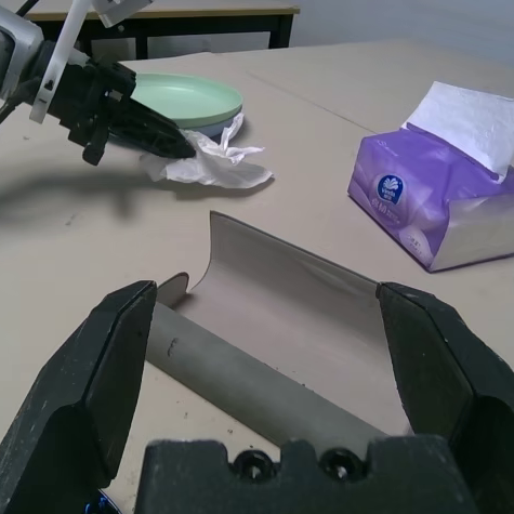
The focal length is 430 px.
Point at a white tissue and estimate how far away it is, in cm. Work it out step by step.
Location: (218, 165)
Opposite edges: (153, 179), (255, 147)
Span in the image = √((255 - 153)² + (179 - 147)²) = 107 px
Physical span ≈ 10.2 cm
Depth = focal length · physical span / span in the image = 430 · 10.2 / 107 = 41.0 cm
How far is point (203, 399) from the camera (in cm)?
22.0
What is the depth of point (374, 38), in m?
1.64
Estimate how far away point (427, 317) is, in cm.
9.8
